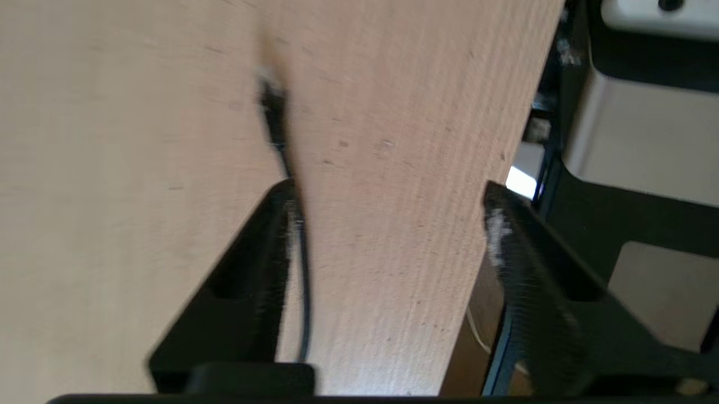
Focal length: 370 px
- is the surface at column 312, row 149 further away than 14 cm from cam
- Yes.
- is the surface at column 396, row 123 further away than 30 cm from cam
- No.
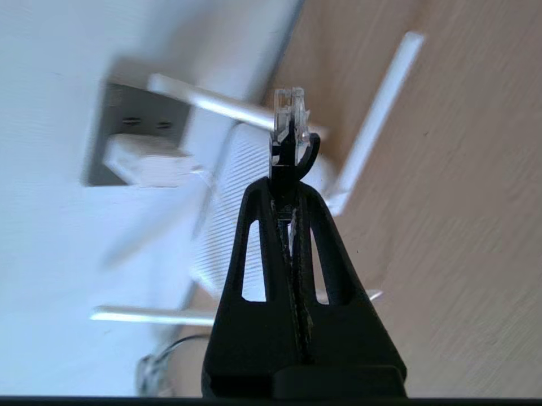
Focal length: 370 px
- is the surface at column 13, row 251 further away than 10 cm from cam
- Yes.
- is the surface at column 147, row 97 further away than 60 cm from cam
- No.
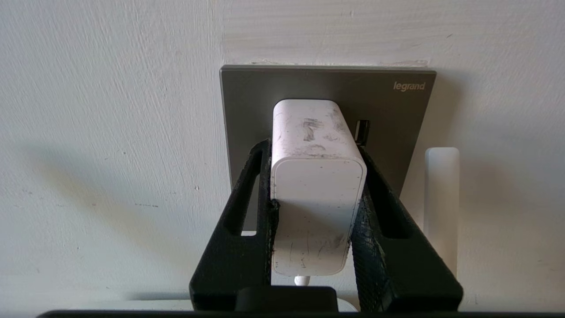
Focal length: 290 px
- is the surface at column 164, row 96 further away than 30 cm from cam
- No.
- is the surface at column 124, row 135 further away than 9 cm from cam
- Yes.
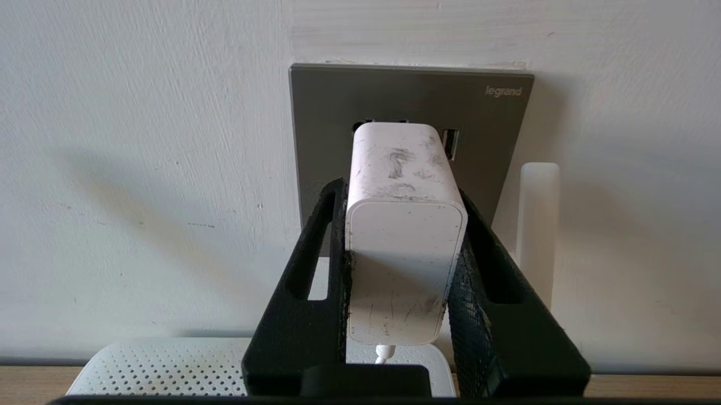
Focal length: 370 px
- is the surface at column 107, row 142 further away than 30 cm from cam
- No.
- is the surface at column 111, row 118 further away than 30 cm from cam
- No.
